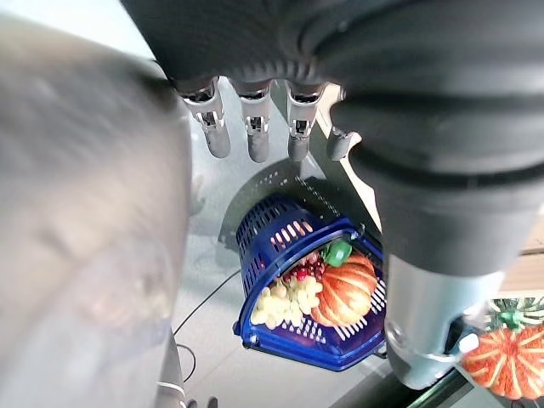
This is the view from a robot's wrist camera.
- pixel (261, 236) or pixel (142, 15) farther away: Pixel (261, 236).
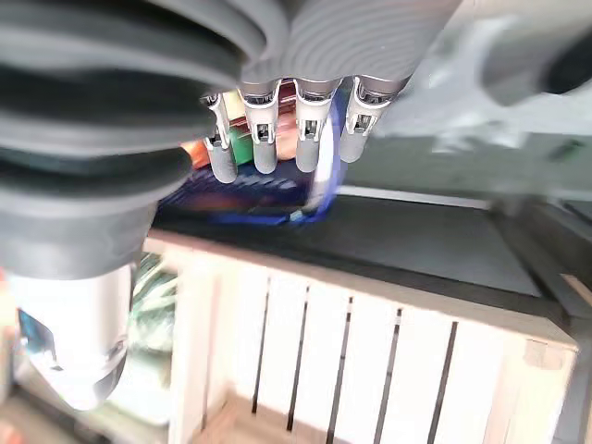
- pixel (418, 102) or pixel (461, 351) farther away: Pixel (418, 102).
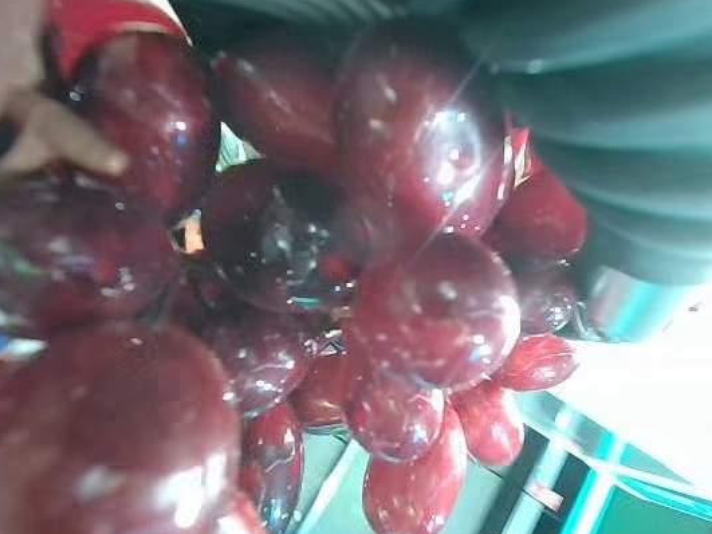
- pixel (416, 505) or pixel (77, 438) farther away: Pixel (416, 505).
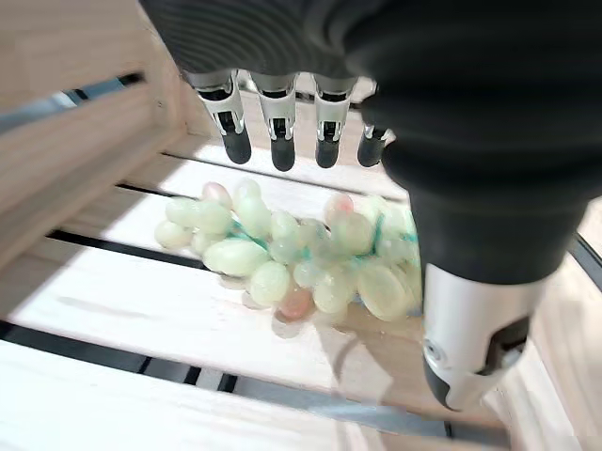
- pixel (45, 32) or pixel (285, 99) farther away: Pixel (45, 32).
